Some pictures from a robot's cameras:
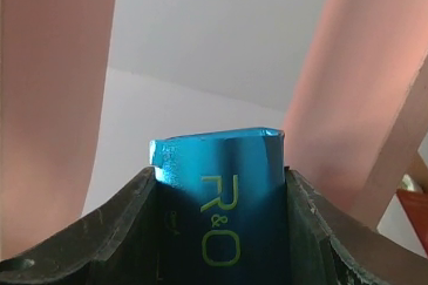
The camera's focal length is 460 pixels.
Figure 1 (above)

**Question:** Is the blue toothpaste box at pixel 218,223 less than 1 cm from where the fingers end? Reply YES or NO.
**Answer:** NO

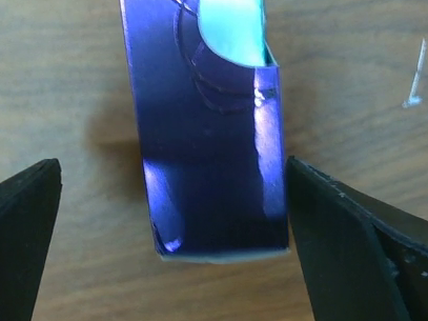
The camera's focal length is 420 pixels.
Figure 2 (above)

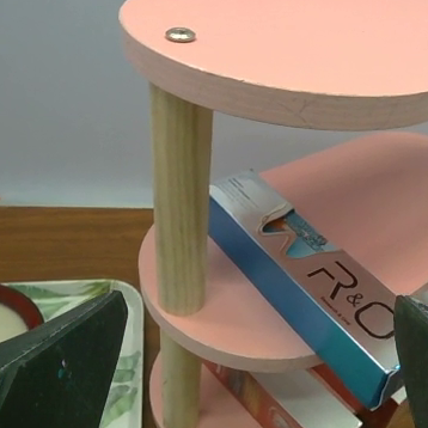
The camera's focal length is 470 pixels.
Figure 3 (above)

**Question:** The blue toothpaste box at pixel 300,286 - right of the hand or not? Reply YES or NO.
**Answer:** YES

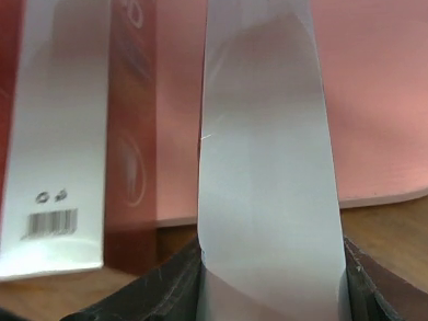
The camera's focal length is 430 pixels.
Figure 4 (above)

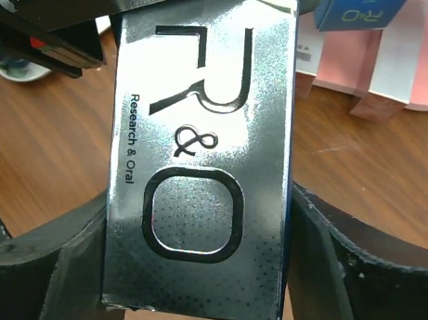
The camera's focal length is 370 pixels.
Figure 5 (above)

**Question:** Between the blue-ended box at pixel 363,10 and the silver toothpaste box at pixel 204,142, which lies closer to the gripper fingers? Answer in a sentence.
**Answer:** The silver toothpaste box is closer.

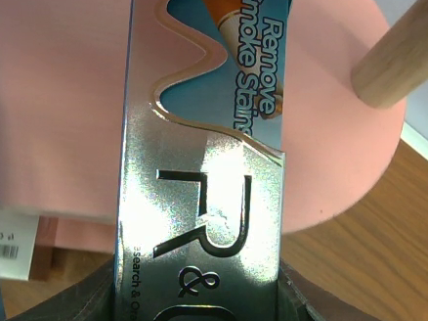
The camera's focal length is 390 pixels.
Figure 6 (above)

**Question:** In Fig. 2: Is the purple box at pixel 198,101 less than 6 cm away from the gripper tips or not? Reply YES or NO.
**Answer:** YES

